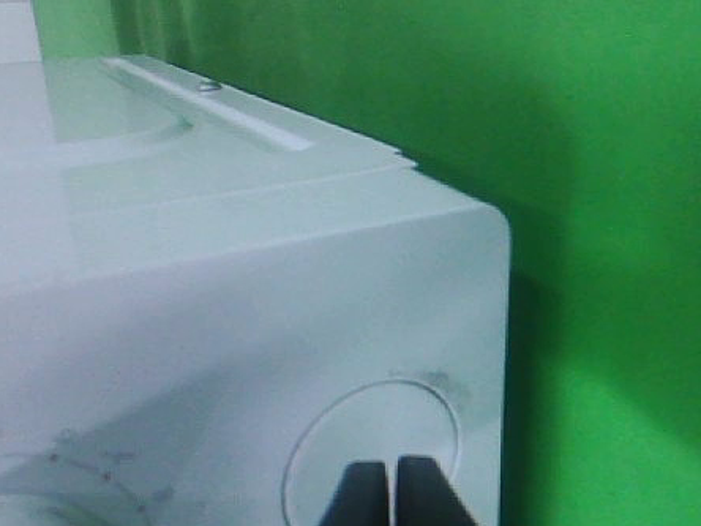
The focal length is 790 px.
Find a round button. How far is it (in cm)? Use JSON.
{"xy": [384, 420], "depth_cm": 13.8}
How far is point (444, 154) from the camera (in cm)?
18.2
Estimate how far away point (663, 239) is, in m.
0.128
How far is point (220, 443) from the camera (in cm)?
12.5
